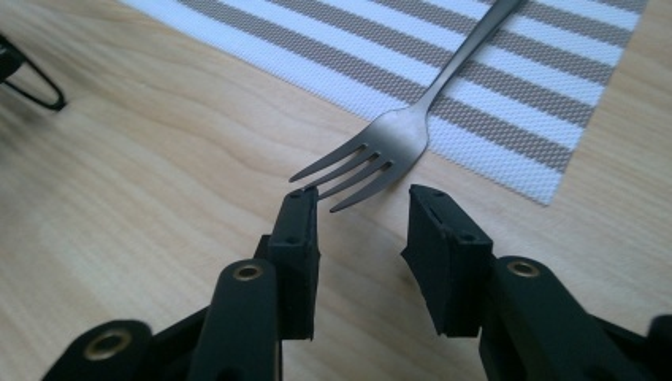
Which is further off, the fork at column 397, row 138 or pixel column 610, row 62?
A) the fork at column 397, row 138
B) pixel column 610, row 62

B

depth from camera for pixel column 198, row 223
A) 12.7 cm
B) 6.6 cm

A

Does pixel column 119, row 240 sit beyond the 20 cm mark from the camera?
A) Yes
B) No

B

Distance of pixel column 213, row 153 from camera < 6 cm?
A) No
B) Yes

A

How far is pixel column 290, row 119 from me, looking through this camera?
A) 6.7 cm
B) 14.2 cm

B

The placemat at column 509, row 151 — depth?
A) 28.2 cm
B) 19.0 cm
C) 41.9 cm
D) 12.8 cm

D

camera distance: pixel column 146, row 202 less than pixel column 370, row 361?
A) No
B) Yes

A

